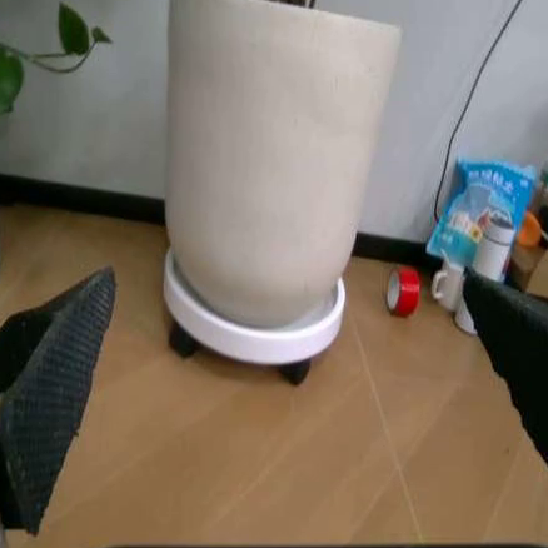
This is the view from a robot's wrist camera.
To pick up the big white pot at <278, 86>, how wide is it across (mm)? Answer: 333 mm
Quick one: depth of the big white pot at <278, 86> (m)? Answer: 0.558 m
